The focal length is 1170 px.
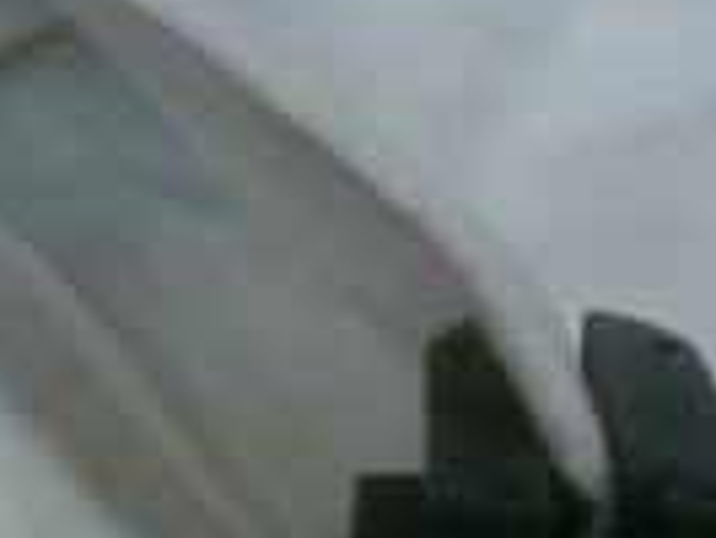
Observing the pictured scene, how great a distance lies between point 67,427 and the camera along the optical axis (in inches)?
5.10

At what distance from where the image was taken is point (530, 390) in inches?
3.53

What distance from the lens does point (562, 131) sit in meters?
0.174

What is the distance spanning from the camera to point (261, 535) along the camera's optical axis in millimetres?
130

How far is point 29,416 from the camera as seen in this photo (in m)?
0.127

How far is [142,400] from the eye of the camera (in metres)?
0.135

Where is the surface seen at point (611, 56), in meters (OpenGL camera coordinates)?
(0.039, 0.033, -0.180)

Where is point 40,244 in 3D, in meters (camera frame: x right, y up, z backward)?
(-0.039, 0.003, -0.150)

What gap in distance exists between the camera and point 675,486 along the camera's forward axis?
0.076 m

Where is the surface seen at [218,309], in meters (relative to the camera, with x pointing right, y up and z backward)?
(-0.017, -0.005, -0.145)

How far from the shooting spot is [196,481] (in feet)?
0.432

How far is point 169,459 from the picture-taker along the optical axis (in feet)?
0.434
